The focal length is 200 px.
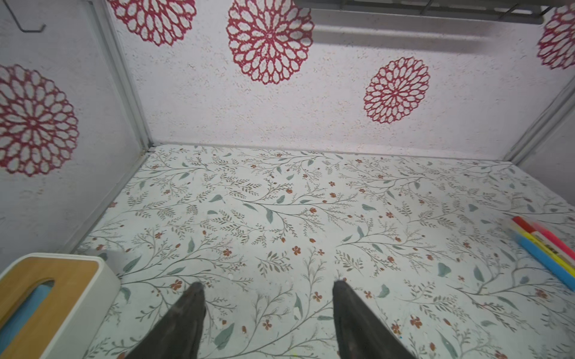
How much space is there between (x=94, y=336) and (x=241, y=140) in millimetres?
515

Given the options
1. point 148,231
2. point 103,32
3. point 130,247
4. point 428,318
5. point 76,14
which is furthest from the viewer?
point 103,32

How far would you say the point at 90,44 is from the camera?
1.485 feet

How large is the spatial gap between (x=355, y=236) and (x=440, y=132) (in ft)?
1.628

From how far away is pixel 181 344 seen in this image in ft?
0.222

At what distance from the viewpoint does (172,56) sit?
1.696 feet

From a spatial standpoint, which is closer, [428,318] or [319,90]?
[428,318]

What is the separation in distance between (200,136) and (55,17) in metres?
0.361

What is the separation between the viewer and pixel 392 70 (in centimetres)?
53.1

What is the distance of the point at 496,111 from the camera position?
0.590 meters

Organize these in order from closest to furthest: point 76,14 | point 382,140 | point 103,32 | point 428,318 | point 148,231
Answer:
point 428,318 → point 148,231 → point 76,14 → point 103,32 → point 382,140

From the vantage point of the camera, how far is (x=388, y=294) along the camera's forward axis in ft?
1.067

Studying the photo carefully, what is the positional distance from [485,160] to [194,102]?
2.999 feet

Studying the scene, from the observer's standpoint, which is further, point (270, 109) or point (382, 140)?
point (382, 140)

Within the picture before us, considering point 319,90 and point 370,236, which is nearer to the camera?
point 370,236

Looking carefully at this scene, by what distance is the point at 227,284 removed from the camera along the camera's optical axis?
1.070 ft

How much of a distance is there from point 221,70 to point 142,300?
1.642ft

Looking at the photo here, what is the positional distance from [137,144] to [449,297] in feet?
2.689

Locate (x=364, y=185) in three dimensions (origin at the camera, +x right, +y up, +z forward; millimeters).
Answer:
(241, -21, 518)

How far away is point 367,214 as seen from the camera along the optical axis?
44.8 cm

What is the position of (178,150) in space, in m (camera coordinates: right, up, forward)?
(-0.271, 0.076, 0.597)

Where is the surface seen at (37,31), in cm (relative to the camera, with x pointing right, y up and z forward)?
(-40.4, 23.9, 34.8)

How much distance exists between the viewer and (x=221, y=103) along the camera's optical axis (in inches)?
23.03
